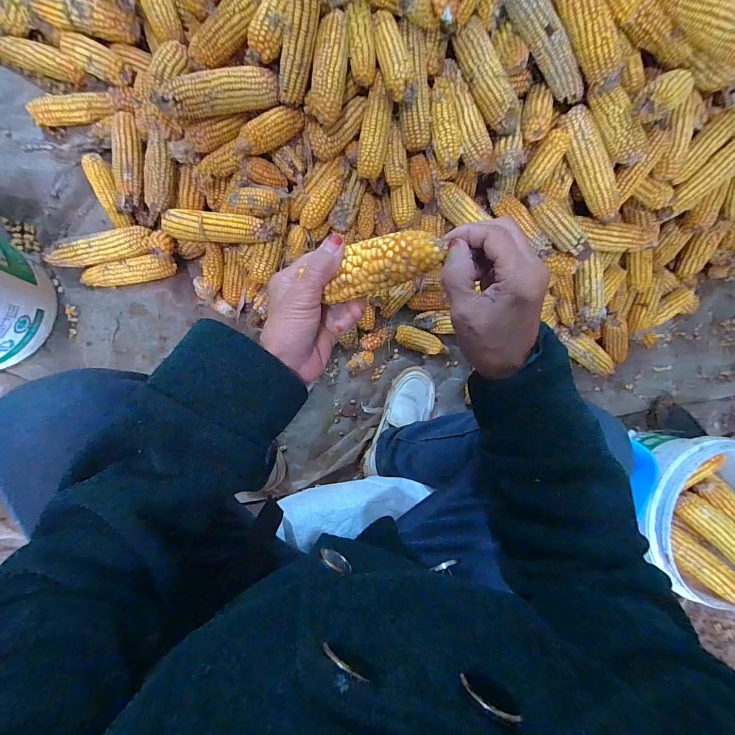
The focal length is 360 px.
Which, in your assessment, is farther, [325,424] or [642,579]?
[325,424]

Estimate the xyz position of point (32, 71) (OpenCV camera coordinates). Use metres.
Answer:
(-0.587, -0.520, 0.614)

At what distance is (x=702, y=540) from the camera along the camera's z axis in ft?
2.040

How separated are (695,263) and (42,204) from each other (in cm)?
128.9

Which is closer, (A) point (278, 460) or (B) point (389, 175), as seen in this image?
(B) point (389, 175)

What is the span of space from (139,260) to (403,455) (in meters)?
0.563

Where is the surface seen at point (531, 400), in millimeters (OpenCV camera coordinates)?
(147, 29, 327)

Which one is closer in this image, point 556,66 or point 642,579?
point 642,579

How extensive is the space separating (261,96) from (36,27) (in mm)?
448

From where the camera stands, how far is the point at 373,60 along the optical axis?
52.2 cm

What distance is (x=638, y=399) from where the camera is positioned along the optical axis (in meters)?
0.861

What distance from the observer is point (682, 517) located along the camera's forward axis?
0.631 meters

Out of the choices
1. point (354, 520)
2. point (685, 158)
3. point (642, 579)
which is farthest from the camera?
point (685, 158)

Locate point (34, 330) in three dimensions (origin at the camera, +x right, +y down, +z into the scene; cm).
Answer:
(-54.7, -6.1, 58.6)

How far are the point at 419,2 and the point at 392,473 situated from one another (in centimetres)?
68.9

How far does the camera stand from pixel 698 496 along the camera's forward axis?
624 mm

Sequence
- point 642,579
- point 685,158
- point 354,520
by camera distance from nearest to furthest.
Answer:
point 642,579 → point 354,520 → point 685,158

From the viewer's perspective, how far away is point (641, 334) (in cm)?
81.8

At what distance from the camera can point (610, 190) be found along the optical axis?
0.592 m

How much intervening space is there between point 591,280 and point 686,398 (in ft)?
1.526

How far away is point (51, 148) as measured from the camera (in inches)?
23.78

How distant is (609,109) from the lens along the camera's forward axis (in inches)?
21.49

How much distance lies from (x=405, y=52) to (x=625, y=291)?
2.064 feet
